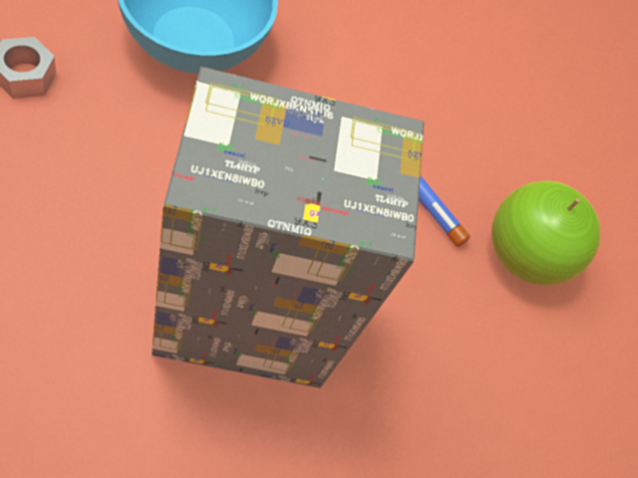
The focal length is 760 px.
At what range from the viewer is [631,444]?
1.459 feet

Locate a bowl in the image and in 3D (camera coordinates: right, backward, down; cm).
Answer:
(199, 30), at (-8.1, -51.5, -14.1)

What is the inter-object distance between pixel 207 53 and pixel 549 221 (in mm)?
224

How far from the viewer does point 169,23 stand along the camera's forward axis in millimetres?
512

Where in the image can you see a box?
[282, 228]

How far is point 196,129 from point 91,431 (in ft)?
0.60

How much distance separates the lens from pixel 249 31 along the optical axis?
510 mm

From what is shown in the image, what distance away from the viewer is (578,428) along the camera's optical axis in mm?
442

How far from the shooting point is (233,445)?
395mm

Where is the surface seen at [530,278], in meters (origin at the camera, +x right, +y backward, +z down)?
(0.126, -0.454, 0.023)

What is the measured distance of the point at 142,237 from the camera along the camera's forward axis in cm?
43.9

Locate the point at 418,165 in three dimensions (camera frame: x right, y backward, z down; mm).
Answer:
(39, -301, -29)

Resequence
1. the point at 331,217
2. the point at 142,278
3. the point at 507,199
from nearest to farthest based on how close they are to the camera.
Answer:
the point at 331,217, the point at 142,278, the point at 507,199

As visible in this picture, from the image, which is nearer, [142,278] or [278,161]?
[278,161]

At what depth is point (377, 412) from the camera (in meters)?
0.42

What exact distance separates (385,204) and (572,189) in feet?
0.68

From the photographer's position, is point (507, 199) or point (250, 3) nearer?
point (507, 199)

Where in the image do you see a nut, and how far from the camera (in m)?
(30, 79), 0.452 m

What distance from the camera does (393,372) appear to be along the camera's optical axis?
1.421 ft

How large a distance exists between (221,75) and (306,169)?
53mm
